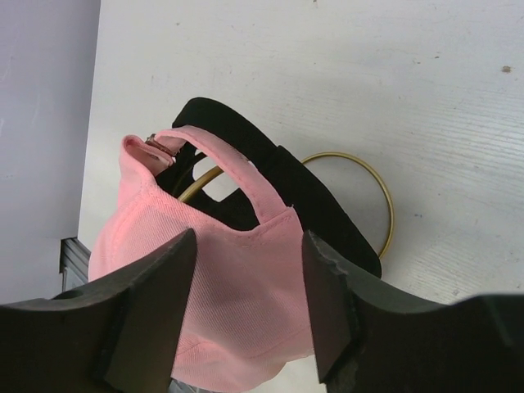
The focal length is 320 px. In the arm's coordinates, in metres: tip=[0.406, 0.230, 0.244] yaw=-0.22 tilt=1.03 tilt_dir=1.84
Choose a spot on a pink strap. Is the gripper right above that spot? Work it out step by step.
Pink strap: pixel (268, 204)
Going straight down, the gripper lands at: (259, 235)
Offset right in the image ≈ 0.001 m
Offset up in the image ≈ 0.015 m
Image right, in the arm's axes = (cos(yaw), sin(yaw)) = (cos(-0.22), sin(-0.22)) = (0.976, -0.218)
Image up, in the arm's axes = (-sin(yaw), cos(yaw)) = (0.218, 0.976)
Move = offset right * image right + offset up * image up = 0.001 * (0.976, -0.218) + 0.015 * (0.218, 0.976) = (0.004, 0.014) m
New position = tip + move = (0.406, 0.230) + (0.004, 0.014) = (0.410, 0.244) m
Distance to move = sqrt(0.004^2 + 0.014^2) = 0.015 m
Lined up (within 0.02 m)? 0.015 < 0.02, so yes
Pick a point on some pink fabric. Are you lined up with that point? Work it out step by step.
Pink fabric: pixel (246, 319)
Going straight down, the gripper lands at: (259, 235)
Offset right in the image ≈ -0.006 m
Offset up in the image ≈ -0.042 m
Image right, in the arm's axes = (cos(yaw), sin(yaw)) = (cos(-0.22), sin(-0.22)) = (0.976, -0.218)
Image up, in the arm's axes = (-sin(yaw), cos(yaw)) = (0.218, 0.976)
Move = offset right * image right + offset up * image up = -0.006 * (0.976, -0.218) + (-0.042) * (0.218, 0.976) = (-0.015, -0.040) m
New position = tip + move = (0.406, 0.230) + (-0.015, -0.040) = (0.391, 0.190) m
Distance to move = sqrt((-0.015)^2 + (-0.040)^2) = 0.043 m
Lined up (within 0.02 m)? 0.043 >= 0.02, so no
